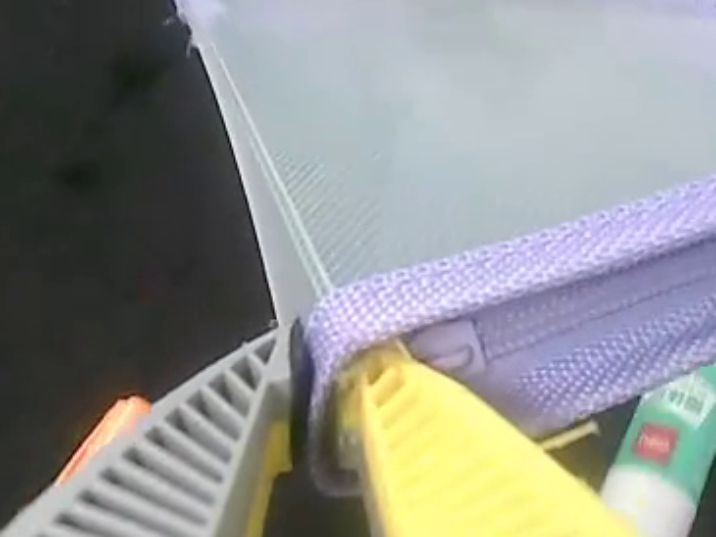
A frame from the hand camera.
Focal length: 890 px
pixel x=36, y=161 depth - 27.1 cm
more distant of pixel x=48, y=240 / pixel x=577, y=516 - pixel x=48, y=240
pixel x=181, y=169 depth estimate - 26.7 cm
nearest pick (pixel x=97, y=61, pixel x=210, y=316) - pixel x=210, y=316
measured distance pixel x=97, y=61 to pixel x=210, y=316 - 10.5 cm
